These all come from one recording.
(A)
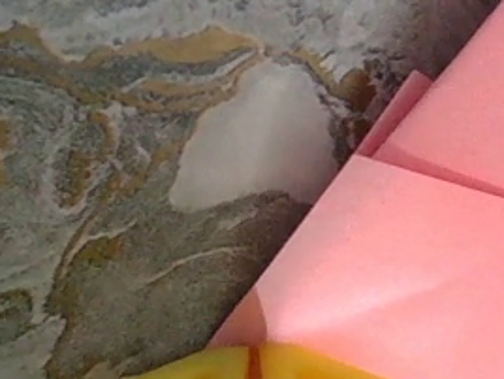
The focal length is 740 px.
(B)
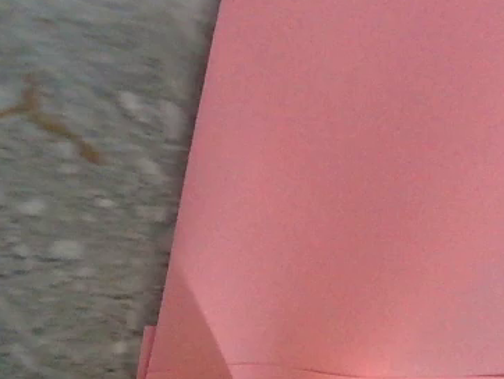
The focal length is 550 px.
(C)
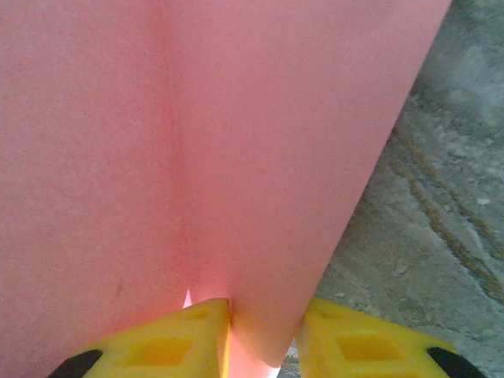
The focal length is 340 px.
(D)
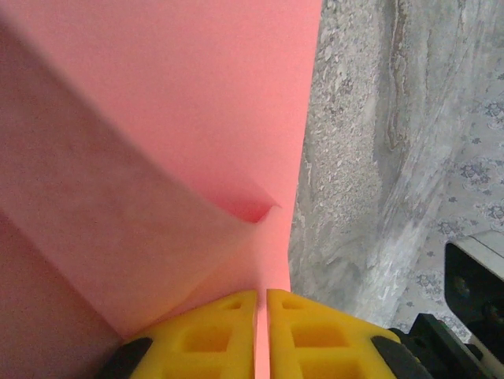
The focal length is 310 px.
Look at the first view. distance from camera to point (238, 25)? 72 millimetres
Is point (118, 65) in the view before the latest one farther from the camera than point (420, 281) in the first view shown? nope
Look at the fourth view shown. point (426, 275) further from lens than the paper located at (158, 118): yep
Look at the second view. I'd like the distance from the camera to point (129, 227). 80 millimetres
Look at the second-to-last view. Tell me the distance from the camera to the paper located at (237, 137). 79 millimetres
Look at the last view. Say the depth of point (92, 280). 57 millimetres
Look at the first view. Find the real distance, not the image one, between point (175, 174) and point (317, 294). 27 millimetres
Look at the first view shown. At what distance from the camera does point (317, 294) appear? 94 millimetres
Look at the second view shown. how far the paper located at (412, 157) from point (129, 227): 45 millimetres
